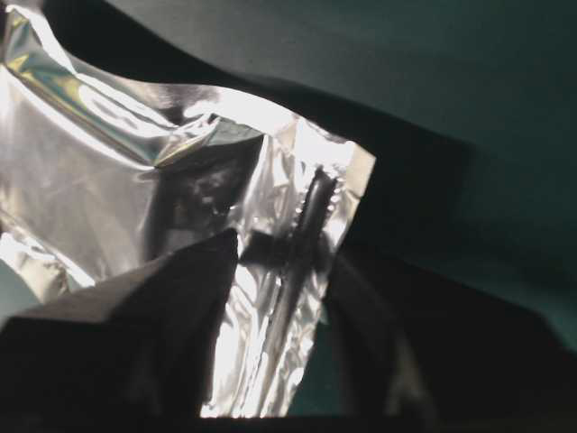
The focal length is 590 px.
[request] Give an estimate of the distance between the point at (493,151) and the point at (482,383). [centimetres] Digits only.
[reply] 7.6
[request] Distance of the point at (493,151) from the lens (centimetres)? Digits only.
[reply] 13.2
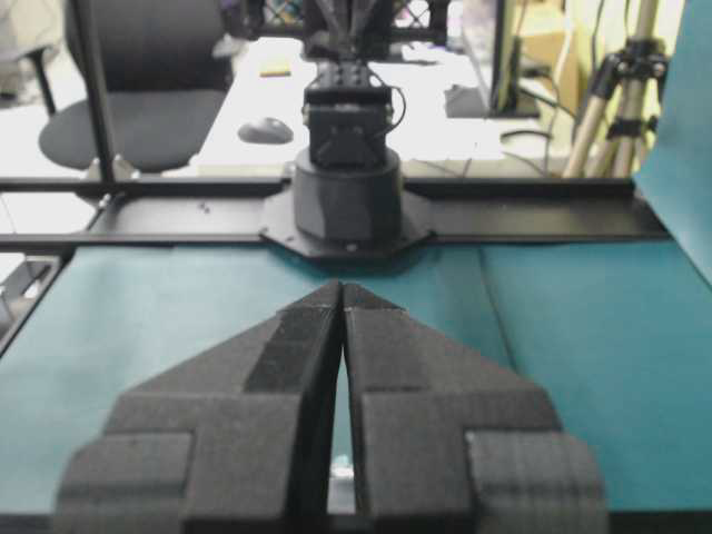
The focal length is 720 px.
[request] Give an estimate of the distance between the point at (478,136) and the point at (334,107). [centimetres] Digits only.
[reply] 77.3
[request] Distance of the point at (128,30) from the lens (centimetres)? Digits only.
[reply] 210.2
